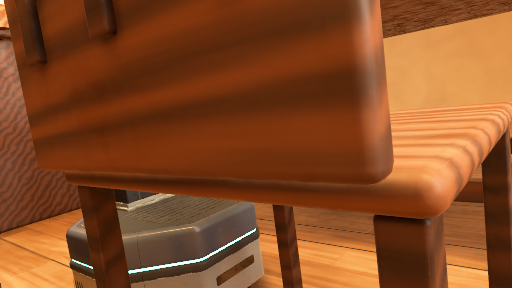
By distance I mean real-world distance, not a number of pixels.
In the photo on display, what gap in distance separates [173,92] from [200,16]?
59mm

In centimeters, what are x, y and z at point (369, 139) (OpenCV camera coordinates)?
(5.6, -0.2, 18.2)

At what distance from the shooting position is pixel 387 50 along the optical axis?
468.5cm

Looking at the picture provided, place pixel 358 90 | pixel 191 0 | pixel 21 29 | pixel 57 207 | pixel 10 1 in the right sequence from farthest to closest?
pixel 57 207
pixel 10 1
pixel 21 29
pixel 191 0
pixel 358 90

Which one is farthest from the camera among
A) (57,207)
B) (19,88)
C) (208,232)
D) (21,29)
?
(57,207)

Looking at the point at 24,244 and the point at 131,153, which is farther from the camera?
the point at 24,244

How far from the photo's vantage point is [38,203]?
2056 millimetres

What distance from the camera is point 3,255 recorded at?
157.7cm

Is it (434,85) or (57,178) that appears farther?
(434,85)

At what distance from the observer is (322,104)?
193 millimetres

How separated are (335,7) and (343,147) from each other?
2.73 inches

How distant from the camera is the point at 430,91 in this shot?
4453 millimetres

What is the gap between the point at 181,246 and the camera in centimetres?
83.3

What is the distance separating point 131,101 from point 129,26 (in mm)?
59

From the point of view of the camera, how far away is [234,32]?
0.221m

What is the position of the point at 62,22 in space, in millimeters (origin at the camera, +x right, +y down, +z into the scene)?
(-185, -116, 352)

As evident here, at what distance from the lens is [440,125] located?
1.276 ft

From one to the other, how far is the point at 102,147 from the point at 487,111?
450 millimetres

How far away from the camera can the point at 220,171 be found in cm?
25.2

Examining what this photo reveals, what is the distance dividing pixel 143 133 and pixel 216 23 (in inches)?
4.65

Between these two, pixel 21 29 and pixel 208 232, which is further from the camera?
pixel 208 232

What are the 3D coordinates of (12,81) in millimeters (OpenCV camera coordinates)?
(-1308, -336, 1975)

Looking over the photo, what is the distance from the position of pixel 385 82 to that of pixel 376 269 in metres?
0.964
